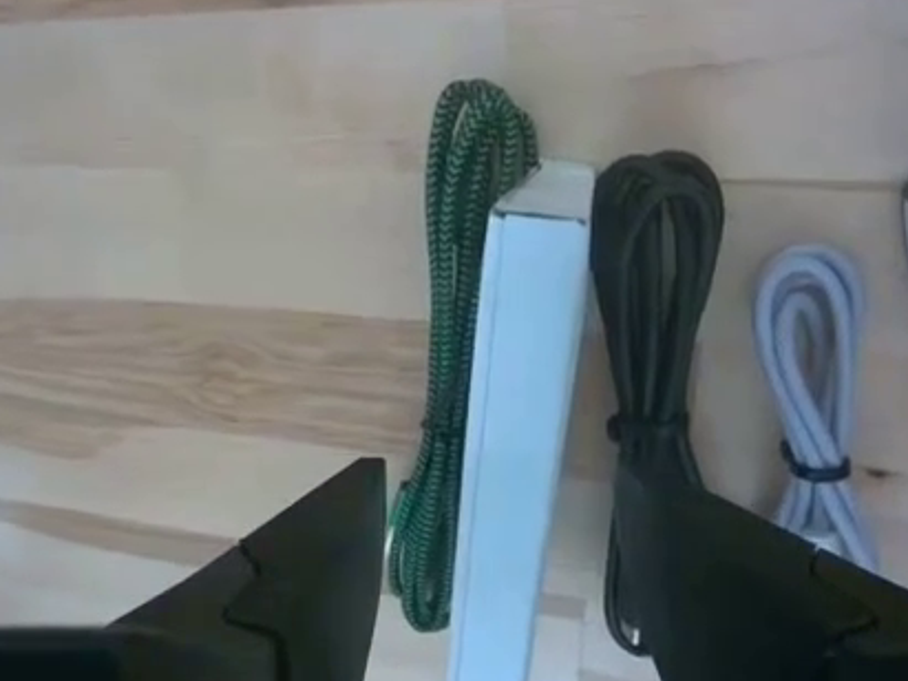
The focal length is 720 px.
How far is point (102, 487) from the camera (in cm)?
27.8
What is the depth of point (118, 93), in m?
0.220
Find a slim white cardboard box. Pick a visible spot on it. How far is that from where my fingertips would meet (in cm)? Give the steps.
Where the fingertips would meet: pixel (506, 482), depth ~ 10.9 cm
Slim white cardboard box: pixel (537, 222), depth ~ 11.4 cm
Ahead = object depth - fingertip depth = 11.4 - 10.9 = 0.5 cm
Right of the fingertips ~ 0.6 cm
Down from the fingertips ~ -4.0 cm
Distance = sqrt(ahead**2 + right**2 + down**2) = sqrt(0.5**2 + 0.6**2 + (-4.0)**2) = 4.1 cm
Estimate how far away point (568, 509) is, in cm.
22.4
